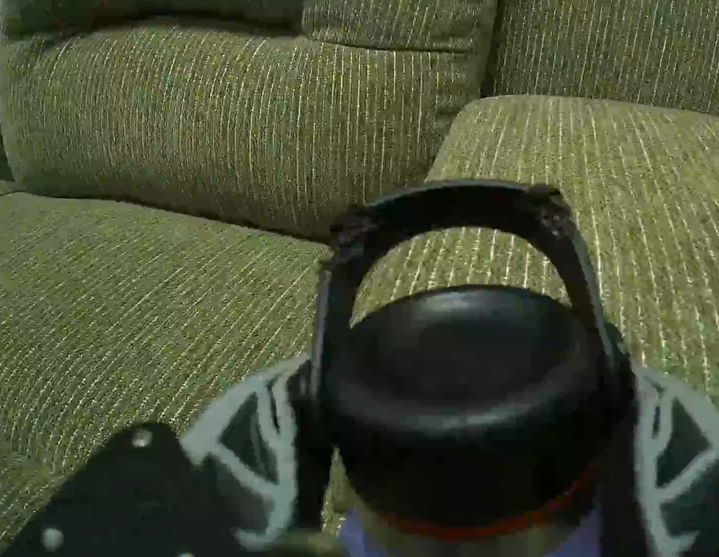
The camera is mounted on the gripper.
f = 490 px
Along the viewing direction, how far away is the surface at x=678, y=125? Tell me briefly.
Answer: Close to 30.7cm.
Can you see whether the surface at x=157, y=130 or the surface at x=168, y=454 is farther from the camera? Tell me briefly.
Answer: the surface at x=157, y=130
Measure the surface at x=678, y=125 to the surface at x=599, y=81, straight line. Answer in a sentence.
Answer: They're about 15.7cm apart.
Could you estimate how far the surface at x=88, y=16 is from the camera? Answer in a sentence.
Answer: That's 49.6cm.
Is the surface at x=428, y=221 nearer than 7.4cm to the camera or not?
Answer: No.
